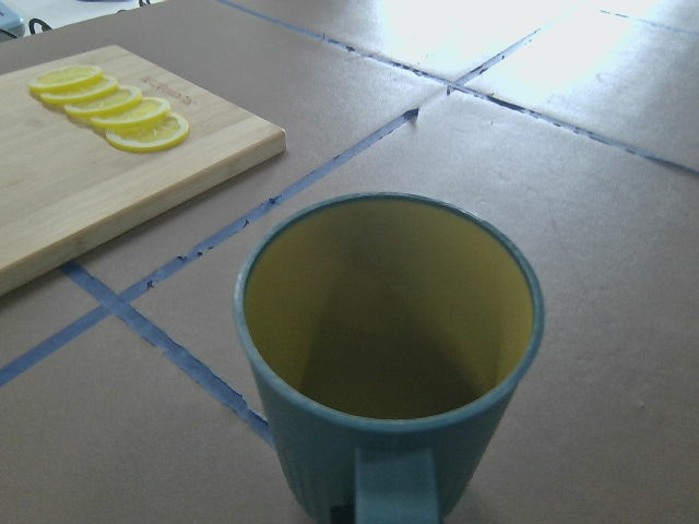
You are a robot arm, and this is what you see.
In camera coordinates, the spot at (x=149, y=144) has a depth of 0.366 meters.
The photo places the spot at (x=599, y=33) at a depth of 0.687 meters.
In camera coordinates, the spot at (x=156, y=209) has a depth of 0.332 meters.
Measured point to point, the spot at (x=156, y=209) and the spot at (x=599, y=33) are 0.647 meters apart.
With the spot at (x=655, y=168) set to zero depth, the spot at (x=164, y=37) sits at 0.140 meters.
